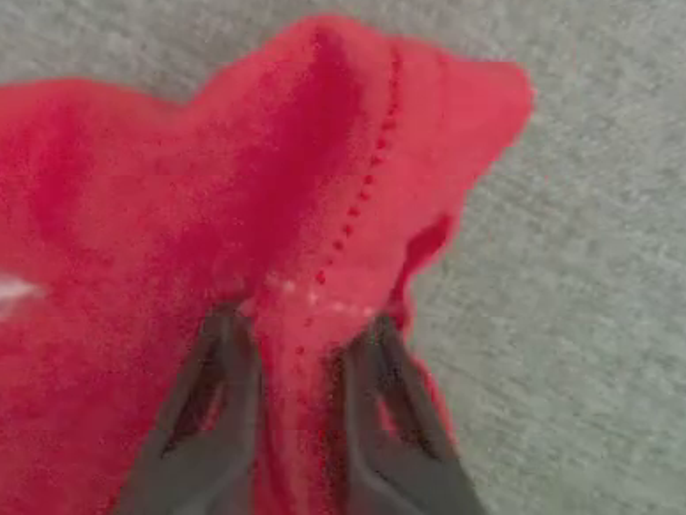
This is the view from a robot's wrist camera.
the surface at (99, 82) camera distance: 3.9 inches
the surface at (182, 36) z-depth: 3.9 inches
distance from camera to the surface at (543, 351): 4.3 inches
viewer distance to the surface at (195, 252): 3.9 inches
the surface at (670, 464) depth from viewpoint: 4.4 inches
